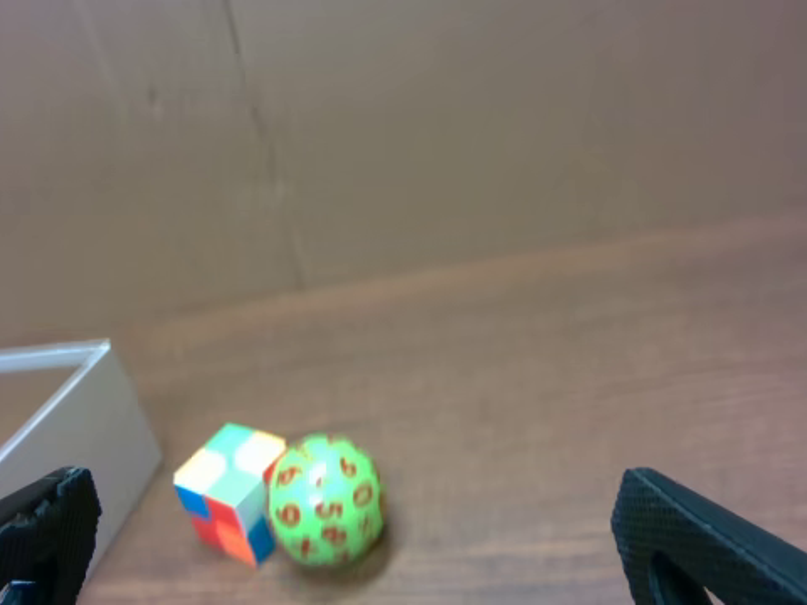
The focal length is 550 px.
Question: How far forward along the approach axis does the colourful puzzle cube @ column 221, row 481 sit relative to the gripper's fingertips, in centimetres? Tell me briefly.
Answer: Looks like 16.4 cm.

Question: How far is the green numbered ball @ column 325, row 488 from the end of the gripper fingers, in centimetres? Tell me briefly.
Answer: 18.9 cm in a straight line.

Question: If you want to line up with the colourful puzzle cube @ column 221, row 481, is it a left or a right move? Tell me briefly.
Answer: That's left.

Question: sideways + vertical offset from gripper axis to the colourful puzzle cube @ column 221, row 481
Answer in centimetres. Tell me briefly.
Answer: Shift 7.3 cm to the left and 14.9 cm down.

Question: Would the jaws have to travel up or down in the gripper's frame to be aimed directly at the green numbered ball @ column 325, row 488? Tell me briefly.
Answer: Go down.

